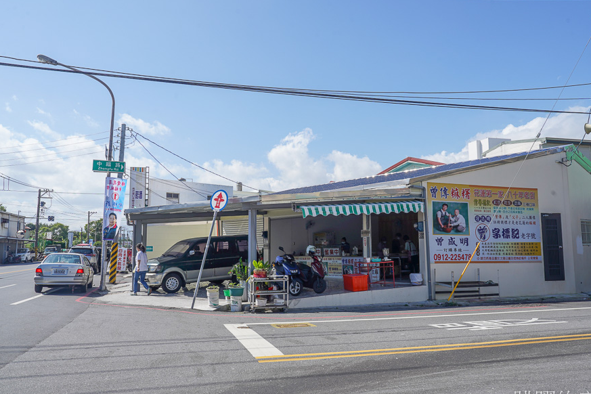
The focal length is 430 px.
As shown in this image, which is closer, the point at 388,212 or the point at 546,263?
the point at 388,212

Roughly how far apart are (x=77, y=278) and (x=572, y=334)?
572 inches

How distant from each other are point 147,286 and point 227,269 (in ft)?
9.54

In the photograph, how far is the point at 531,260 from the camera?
15254mm

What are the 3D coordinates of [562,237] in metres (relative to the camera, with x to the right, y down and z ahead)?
(9.88, 1.52, 15.81)

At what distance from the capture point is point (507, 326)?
857 cm

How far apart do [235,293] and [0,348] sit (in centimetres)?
554

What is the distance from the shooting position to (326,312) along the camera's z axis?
11300 mm

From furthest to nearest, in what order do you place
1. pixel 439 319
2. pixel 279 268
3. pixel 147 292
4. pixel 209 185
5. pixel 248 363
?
1. pixel 209 185
2. pixel 147 292
3. pixel 279 268
4. pixel 439 319
5. pixel 248 363

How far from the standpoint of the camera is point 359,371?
5.49 meters

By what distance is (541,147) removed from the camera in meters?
24.0

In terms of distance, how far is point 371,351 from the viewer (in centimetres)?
656

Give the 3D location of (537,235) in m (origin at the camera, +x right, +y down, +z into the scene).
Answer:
(8.74, 1.38, 15.44)

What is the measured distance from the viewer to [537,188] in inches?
615

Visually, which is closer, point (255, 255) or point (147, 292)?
point (255, 255)

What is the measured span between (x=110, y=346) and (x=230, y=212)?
9367 millimetres

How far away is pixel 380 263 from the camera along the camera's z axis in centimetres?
1388

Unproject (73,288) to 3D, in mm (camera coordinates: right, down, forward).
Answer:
(-8011, 3288, 15598)

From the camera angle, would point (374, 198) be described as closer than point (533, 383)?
No

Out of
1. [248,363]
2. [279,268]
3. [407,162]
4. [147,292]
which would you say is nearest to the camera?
[248,363]

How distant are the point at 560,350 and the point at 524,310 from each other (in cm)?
521

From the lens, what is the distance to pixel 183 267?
48.7ft

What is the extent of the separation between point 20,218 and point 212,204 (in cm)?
5733
